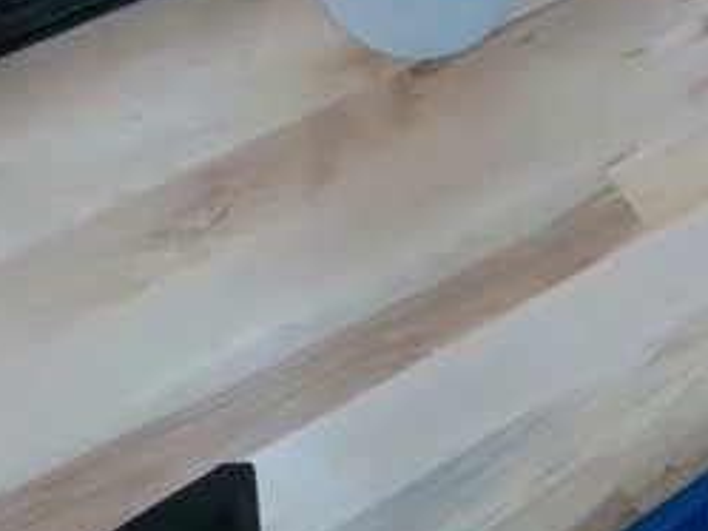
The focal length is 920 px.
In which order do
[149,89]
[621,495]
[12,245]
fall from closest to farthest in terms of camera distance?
[621,495] < [12,245] < [149,89]

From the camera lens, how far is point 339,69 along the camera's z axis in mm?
462

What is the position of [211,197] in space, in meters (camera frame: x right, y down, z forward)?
(-0.064, -0.031, 0.431)

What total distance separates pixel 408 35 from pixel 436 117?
42 millimetres

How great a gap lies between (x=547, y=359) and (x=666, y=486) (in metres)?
0.076

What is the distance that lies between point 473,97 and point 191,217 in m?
0.150

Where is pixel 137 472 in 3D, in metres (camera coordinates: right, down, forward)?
(-0.089, 0.086, 0.379)

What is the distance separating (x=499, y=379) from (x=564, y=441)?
39 mm

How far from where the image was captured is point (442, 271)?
0.423 metres

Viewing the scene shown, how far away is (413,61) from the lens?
18.37 inches

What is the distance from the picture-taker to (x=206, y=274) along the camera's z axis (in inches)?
16.38

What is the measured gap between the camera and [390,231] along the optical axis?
16.92 inches

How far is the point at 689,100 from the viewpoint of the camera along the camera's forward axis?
1.540 feet

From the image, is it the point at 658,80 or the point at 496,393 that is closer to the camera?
the point at 496,393

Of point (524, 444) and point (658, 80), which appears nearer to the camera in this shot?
point (524, 444)

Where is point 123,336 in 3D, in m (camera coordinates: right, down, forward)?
(-0.099, 0.031, 0.402)

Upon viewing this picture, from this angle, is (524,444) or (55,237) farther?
(55,237)

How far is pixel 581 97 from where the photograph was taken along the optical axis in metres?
0.465

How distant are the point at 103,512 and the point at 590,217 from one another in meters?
0.257

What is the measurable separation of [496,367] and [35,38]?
0.266 m

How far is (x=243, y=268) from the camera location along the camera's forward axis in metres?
0.418

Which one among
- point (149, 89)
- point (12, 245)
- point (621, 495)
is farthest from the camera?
point (149, 89)

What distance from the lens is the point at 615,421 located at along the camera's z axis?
0.399 meters
